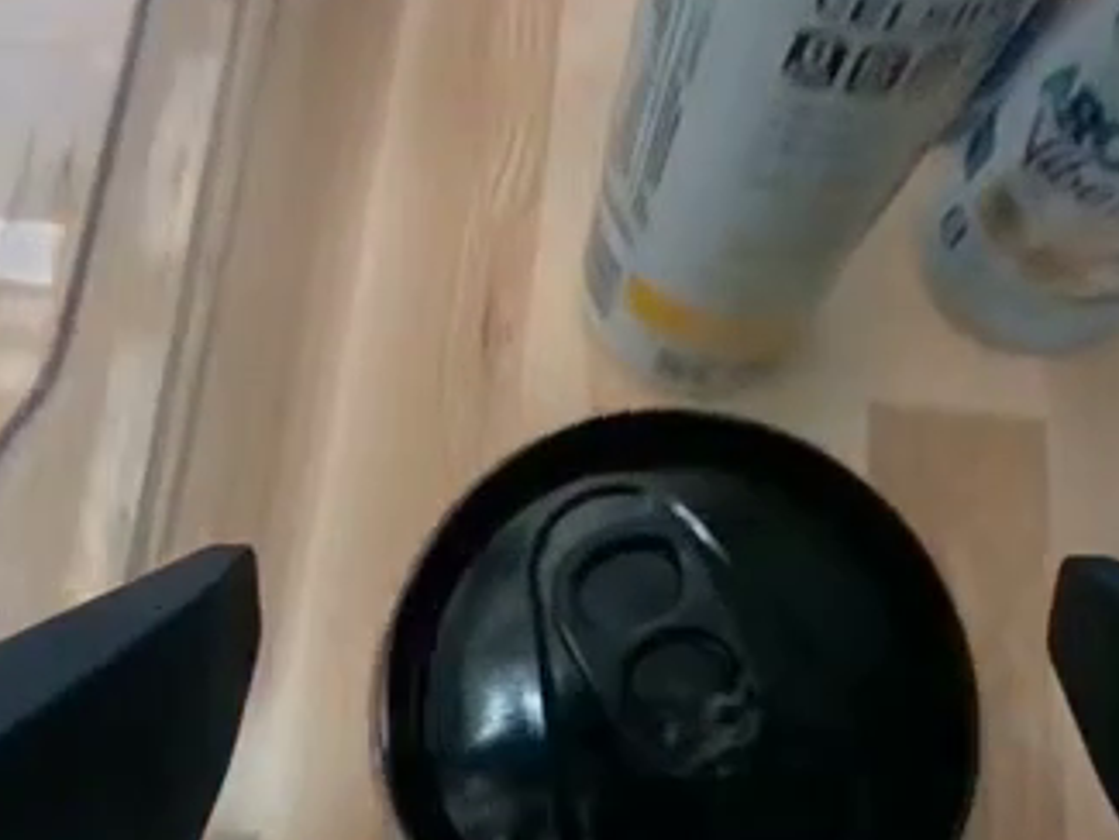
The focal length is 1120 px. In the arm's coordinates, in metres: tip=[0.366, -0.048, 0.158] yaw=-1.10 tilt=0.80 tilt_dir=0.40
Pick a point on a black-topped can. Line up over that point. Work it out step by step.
Black-topped can: pixel (676, 686)
Going straight down, the gripper lands at: (643, 640)
Offset right in the image ~ 0.003 m
Offset up in the image ~ -0.005 m
Image right, in the arm's axes = (cos(yaw), sin(yaw)) = (cos(-1.10), sin(-1.10)) = (0.454, -0.891)
Image up, in the arm's axes = (-sin(yaw), cos(yaw)) = (0.891, 0.454)
Move = offset right * image right + offset up * image up = 0.003 * (0.454, -0.891) + (-0.005) * (0.891, 0.454) = (-0.003, -0.005) m
New position = tip + move = (0.366, -0.048) + (-0.003, -0.005) = (0.363, -0.053) m
Length of the move = sqrt((-0.003)**2 + (-0.005)**2) = 0.006 m
Lined up before the move (within 0.02 m)? 0.006 < 0.02, so yes
